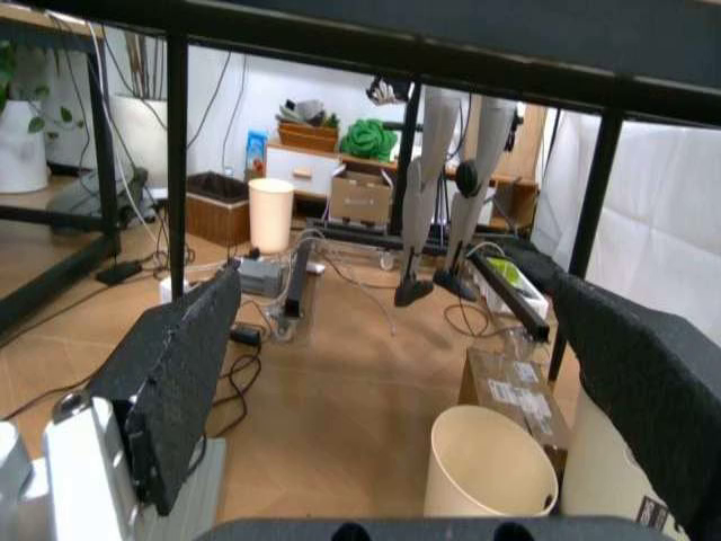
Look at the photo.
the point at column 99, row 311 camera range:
131.8cm
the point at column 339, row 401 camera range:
113.8cm
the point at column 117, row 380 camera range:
7.0cm
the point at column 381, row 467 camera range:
96.0cm
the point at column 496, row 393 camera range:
90.1cm
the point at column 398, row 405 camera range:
116.5cm
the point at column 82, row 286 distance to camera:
143.7cm
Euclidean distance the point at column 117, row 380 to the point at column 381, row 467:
97.1cm
